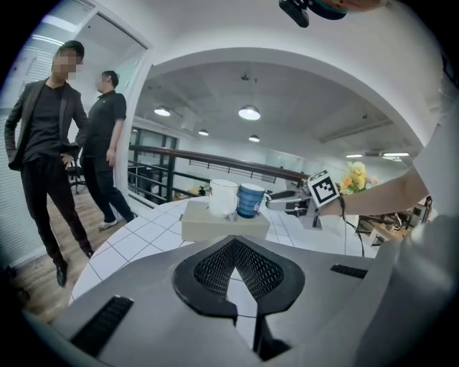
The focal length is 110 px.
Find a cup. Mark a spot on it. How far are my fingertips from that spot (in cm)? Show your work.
Where the fingertips would meet: at (239, 233), depth: about 11.0 cm
Cup: at (222, 190), depth: about 25.7 cm
Ahead = object depth - fingertip depth = 25.7 - 11.0 = 14.7 cm
Right of the fingertips: about -3.1 cm
Down from the fingertips: about -3.7 cm
Distance = sqrt(ahead^2 + right^2 + down^2) = sqrt(14.7^2 + (-3.1)^2 + (-3.7)^2) = 15.5 cm
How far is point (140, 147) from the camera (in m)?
1.07
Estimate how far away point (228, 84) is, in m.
2.47
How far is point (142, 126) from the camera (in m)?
3.19
